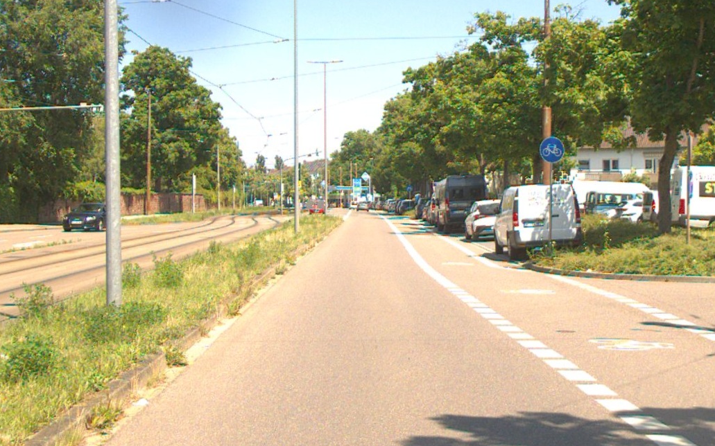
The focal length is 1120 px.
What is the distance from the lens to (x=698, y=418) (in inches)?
324

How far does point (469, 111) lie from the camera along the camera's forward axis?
48253mm

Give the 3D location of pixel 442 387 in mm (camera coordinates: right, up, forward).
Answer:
(711, -1300, 9331)

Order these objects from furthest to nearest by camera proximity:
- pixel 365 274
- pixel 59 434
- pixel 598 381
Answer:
pixel 365 274 → pixel 598 381 → pixel 59 434

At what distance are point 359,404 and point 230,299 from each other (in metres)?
7.30

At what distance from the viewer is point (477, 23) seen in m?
49.9

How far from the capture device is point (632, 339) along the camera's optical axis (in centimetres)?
1262

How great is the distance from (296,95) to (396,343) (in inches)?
1216

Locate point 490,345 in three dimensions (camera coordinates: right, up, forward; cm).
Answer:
(143, -125, 1204)

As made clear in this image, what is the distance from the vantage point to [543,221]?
95.6 ft

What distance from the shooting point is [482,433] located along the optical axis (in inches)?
297

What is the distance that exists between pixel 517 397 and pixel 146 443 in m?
3.24

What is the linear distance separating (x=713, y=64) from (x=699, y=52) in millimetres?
701

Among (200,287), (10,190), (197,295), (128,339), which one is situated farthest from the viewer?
(10,190)

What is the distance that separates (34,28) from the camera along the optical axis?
60035 mm

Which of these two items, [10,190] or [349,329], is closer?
[349,329]

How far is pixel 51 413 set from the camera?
23.5 ft

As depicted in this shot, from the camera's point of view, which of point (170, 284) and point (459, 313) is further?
point (170, 284)

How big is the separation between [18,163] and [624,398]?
58.6 meters

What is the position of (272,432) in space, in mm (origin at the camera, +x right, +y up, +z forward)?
(-557, -1315, 7430)

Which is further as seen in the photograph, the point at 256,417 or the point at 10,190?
the point at 10,190

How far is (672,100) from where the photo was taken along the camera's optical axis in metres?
25.4

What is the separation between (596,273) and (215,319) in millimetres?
11886
